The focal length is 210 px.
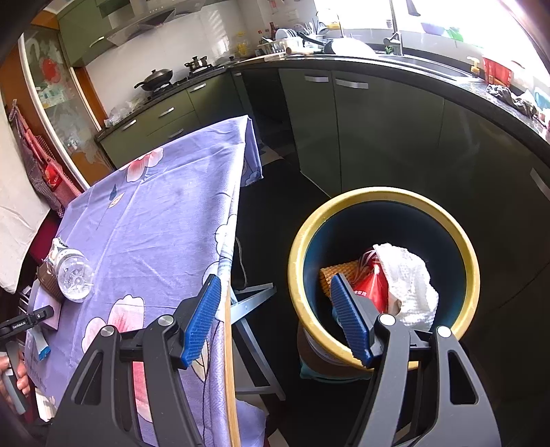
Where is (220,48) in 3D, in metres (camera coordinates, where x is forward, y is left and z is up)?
(1.562, 0.540, 1.838)

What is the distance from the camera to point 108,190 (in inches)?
16.00

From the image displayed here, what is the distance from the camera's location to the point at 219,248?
19.5 cm

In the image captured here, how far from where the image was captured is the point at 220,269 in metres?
0.178

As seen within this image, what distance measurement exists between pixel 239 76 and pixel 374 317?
5.670 ft

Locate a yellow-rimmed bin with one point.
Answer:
(471, 275)

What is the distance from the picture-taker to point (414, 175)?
482mm

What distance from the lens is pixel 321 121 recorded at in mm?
777

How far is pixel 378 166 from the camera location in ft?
2.020

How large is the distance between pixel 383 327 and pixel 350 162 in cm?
79.7

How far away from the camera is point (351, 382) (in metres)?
0.571

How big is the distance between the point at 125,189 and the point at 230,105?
1.578 metres

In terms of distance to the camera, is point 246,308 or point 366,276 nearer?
point 366,276

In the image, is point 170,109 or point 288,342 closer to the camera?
point 288,342

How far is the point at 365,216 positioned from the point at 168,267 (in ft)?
0.859

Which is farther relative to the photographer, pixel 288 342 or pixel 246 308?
pixel 288 342

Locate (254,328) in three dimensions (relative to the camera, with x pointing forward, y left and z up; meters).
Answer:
(0.812, 0.075, -0.424)

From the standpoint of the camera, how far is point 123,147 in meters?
1.403
